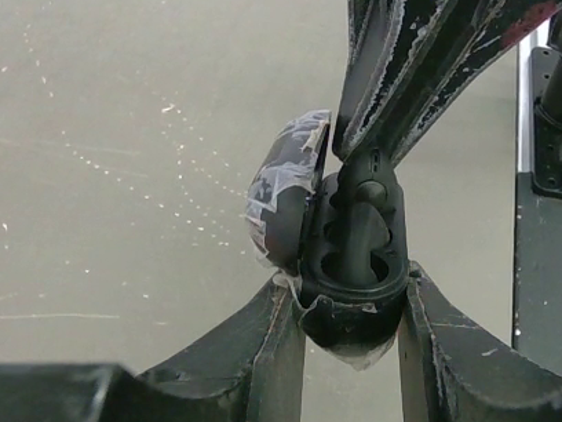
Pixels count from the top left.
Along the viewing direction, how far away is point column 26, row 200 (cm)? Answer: 43 cm
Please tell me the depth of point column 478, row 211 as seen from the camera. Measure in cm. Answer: 42 cm
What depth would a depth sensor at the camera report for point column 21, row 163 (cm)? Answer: 46 cm
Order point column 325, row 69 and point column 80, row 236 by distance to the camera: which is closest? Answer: Point column 80, row 236
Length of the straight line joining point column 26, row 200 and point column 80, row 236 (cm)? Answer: 6 cm
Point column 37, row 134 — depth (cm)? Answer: 48 cm
